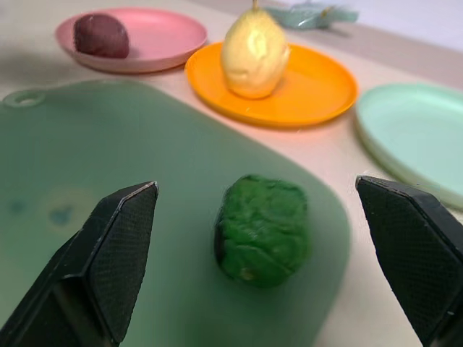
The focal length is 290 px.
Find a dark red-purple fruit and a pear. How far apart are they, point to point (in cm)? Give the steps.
Dark red-purple fruit: pixel (100, 35), depth: about 31.8 cm
Pear: pixel (255, 54), depth: about 27.2 cm
Offset in the image plane: about 17.4 cm
Depth offset = 31.8 - 27.2 = 4.6 cm
Total distance = sqrt(offset in the image plane^2 + depth offset^2) = sqrt(17.4^2 + 4.6^2) = 18.0 cm
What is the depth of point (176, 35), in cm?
42.3
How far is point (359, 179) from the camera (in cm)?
9.8
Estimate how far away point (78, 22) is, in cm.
31.8
